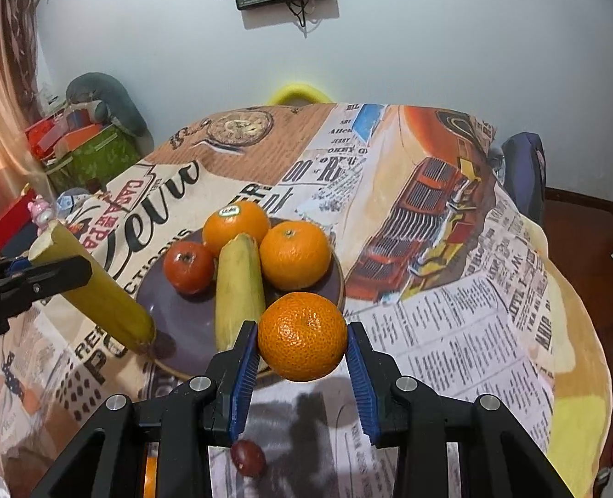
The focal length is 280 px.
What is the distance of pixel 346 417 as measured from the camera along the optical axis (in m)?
0.17

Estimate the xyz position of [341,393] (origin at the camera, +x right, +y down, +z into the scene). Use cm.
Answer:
(2.5, 10.1, 18.1)

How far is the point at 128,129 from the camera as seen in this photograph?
1254mm

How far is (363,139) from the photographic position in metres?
0.43

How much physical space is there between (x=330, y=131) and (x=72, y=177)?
1.42m

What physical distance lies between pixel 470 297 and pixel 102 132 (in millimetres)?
1698

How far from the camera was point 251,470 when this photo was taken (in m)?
0.14

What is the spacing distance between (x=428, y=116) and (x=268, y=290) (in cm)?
42.6

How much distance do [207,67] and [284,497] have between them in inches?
58.94

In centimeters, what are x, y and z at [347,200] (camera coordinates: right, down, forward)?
(5.0, -5.9, 33.8)

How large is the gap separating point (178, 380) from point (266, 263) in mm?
123

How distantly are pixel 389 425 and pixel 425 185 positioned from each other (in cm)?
32.5

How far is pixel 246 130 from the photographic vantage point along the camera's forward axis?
20.26 inches

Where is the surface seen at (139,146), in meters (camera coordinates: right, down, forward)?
(-1.008, -0.635, 1.434)

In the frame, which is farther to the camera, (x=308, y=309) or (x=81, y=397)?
(x=81, y=397)

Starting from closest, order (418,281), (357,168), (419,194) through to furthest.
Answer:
(418,281), (419,194), (357,168)

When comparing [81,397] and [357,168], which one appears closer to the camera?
[81,397]

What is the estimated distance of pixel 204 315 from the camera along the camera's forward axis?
0.24m

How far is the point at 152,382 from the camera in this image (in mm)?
191

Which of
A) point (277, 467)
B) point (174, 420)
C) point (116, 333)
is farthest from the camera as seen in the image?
point (116, 333)

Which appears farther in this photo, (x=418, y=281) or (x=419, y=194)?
(x=419, y=194)

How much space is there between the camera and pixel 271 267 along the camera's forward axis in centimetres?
23.2

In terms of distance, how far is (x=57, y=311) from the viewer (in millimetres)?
244
